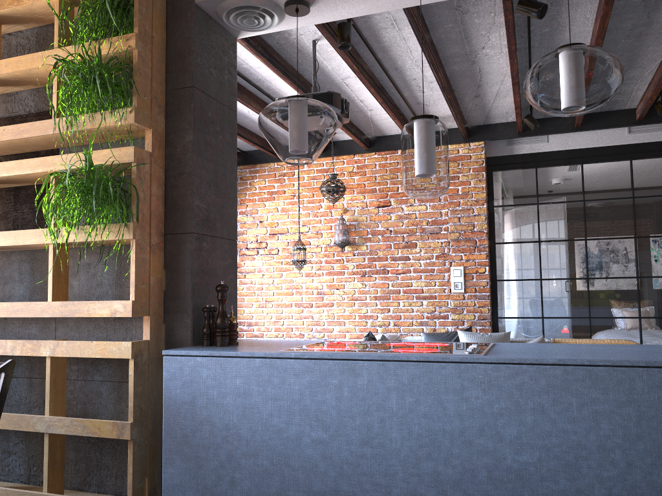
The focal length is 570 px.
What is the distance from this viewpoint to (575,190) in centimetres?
558

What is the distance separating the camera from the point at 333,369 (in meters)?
2.08

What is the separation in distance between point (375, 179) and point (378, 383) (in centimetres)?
424

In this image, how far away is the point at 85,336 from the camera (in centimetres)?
272

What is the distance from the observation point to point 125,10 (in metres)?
2.58

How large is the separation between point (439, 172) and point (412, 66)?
2.17 m

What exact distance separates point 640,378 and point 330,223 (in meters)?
4.61

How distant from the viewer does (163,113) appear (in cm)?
263

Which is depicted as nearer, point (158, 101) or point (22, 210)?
point (158, 101)

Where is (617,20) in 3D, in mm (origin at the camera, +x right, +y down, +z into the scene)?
(1768, -1432, 3544)

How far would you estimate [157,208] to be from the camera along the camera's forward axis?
2562 millimetres

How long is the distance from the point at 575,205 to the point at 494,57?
215 centimetres

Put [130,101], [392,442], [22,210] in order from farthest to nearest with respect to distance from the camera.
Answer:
[22,210], [130,101], [392,442]

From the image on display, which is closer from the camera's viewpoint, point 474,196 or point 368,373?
point 368,373

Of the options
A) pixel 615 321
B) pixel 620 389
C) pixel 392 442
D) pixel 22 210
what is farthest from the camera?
pixel 615 321

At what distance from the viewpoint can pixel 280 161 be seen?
642 centimetres

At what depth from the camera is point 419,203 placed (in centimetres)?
589

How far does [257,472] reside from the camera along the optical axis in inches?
84.5

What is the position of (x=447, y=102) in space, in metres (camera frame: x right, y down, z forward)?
(0.95, -1.21, 4.64)

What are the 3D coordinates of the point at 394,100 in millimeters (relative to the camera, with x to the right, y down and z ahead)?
(543, -1304, 4935)

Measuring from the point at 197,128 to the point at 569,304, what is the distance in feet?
13.9

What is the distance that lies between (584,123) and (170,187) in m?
4.24

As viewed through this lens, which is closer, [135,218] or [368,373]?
[368,373]
